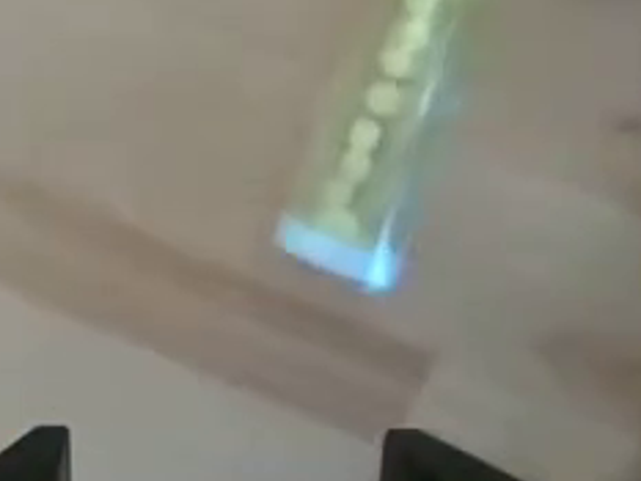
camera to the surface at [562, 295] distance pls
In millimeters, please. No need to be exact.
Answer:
212 millimeters.
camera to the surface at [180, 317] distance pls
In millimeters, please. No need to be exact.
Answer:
205 millimeters.
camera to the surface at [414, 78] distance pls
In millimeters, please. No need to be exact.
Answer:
198 millimeters.
